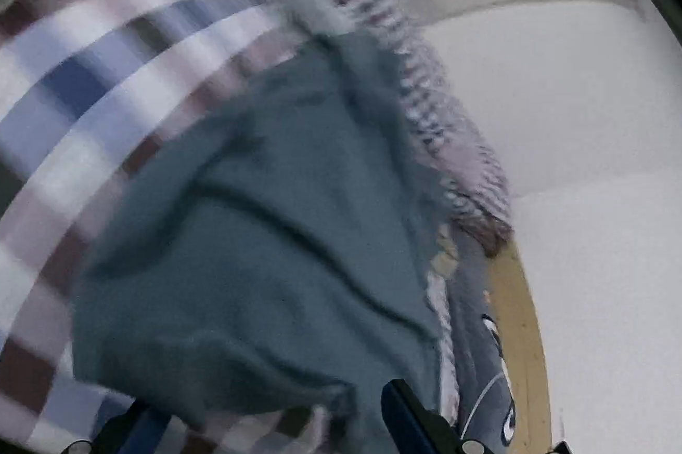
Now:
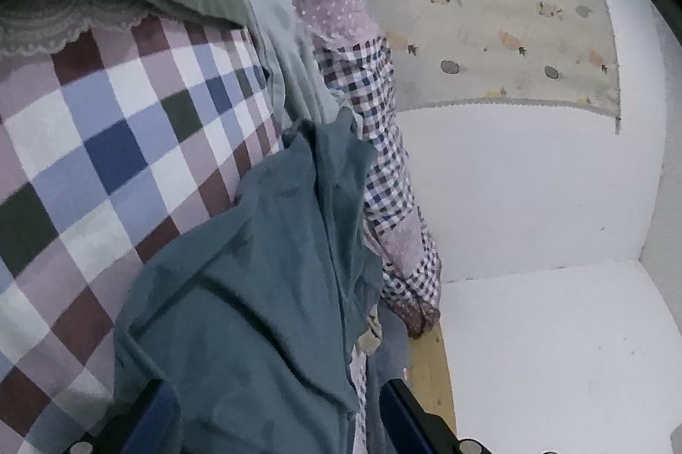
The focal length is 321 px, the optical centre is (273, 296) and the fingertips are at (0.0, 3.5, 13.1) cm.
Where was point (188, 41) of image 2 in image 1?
out of view
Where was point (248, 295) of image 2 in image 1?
[279, 206]
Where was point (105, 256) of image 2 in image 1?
[87, 185]
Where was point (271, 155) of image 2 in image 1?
[278, 62]
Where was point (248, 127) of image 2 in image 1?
[243, 39]
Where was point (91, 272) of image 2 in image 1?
[74, 206]
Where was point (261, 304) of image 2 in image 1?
[299, 216]
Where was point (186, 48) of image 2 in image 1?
out of view
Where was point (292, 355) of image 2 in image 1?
[351, 275]
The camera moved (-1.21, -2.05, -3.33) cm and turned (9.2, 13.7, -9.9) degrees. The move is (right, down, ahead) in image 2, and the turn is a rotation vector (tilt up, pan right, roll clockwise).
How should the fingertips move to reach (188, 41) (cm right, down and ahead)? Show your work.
Same point in image 1: out of view, so can't triangulate
Estimated depth ≈ 13.5 cm
Right of the camera ≈ -4.9 cm
Down from the camera ≈ -14.7 cm
Offset = (right, down, depth) - fingertips = (-4.9, -14.7, 13.5) - (0.0, 3.5, 13.1) = (-4.9, -18.2, 0.4) cm
Between the fingers? no
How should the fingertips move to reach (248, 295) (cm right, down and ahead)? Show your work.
Same point in image 1: (279, 206)
Lens distortion: small
Without the rotation = (279, 206) rotated by (-9.2, -13.7, 9.9) degrees = (213, 254)
Disparity in y = 254 - 295 = -41 px
Pixels from centre = 254 - 296 = -42 px
Depth = (focal length × move down - pixels from centre × move ahead) / disparity = (321 × (-2.05) - (-42) × (-3.33)) / (-41) = (-658.05 - 139.86) / (-41) = -797.91 / (-41) = 19.5 cm
Right of the camera = (x - centre x) × depth / focal length = (248 - 273) × 19.5 / 321 = -1.5 cm
Down from the camera = (y - centre y) × depth / focal length = (295 - 296) × 19.5 / 321 = -0.1 cm
Offset = (right, down, depth) - fingertips = (-1.5, -0.1, 19.5) - (0.0, 3.5, 13.1) = (-1.5, -3.6, 6.4) cm
Between the fingers? no
